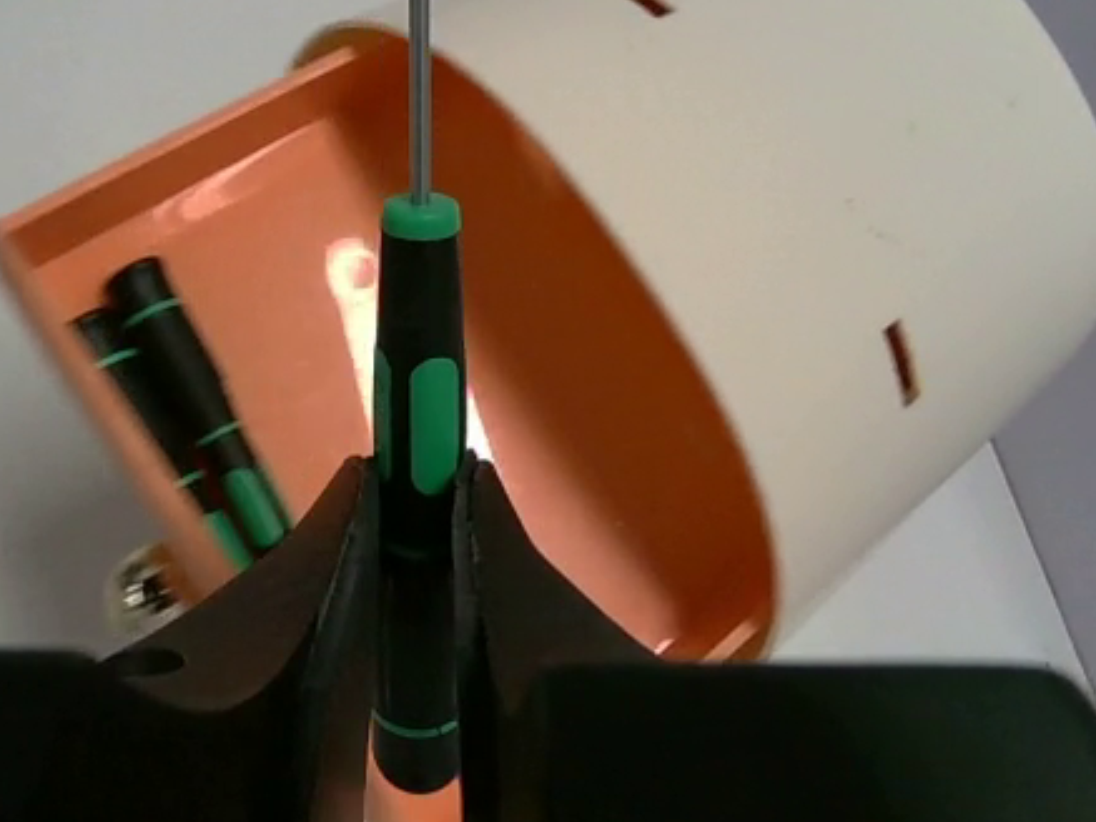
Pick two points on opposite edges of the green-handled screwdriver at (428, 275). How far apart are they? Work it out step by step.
Physical size ≈ 1.1 cm
Endpoints: (379, 275), (460, 275)
Apparent size = 460 - 379 = 81 px
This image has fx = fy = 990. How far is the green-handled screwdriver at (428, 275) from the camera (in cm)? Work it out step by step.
Distance = focal length · physical size / apparent size = 990 · 1.1 / 81 = 13.4 cm
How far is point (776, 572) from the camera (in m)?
0.24
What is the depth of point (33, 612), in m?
0.39
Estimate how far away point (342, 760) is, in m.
0.09
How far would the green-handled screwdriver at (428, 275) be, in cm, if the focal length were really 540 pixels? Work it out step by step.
Distance = focal length · physical size / apparent size = 540 · 1.1 / 81 = 7.3 cm
